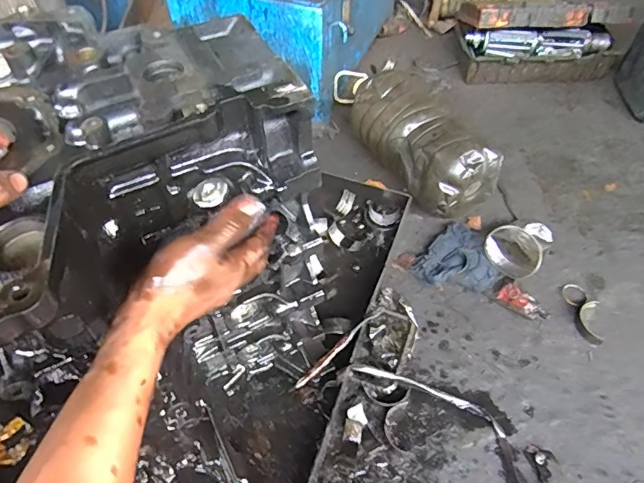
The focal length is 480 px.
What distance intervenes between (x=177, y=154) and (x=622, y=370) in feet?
2.48

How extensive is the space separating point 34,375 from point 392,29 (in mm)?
1333

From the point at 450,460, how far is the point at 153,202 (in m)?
0.53

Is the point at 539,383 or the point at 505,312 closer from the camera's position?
the point at 539,383

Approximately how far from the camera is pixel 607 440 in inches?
27.23

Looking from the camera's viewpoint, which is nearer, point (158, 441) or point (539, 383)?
point (158, 441)

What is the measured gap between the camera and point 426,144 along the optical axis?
0.87m

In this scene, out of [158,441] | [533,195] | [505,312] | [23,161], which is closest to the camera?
[23,161]

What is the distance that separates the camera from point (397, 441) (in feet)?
2.23

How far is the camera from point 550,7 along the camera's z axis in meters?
1.13

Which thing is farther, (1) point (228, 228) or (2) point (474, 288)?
(2) point (474, 288)

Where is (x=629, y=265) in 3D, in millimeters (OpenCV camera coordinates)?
(573, 44, 888)

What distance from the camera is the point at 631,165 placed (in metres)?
1.05

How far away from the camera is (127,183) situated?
0.39m

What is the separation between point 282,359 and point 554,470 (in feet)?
1.34

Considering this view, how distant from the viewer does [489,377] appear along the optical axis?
2.435 ft

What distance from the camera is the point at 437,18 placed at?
1.36m

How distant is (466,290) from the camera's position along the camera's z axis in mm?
839

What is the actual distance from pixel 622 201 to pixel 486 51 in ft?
1.60

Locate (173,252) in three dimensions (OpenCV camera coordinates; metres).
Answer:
(-0.109, 0.008, 0.352)

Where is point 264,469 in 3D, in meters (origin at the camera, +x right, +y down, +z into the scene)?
(-0.078, 0.309, 0.647)

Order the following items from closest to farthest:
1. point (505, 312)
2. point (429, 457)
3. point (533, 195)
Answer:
1. point (429, 457)
2. point (505, 312)
3. point (533, 195)

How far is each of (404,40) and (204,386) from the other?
3.766ft
